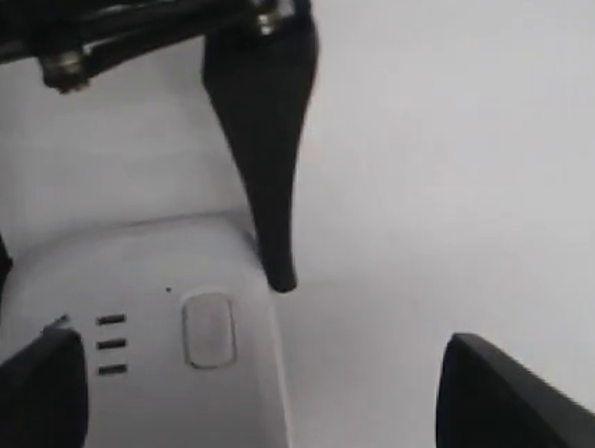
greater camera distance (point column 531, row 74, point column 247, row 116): Point column 531, row 74
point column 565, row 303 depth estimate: 19.5 cm
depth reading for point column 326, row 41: 23.3 cm
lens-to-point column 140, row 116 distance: 22.3 cm
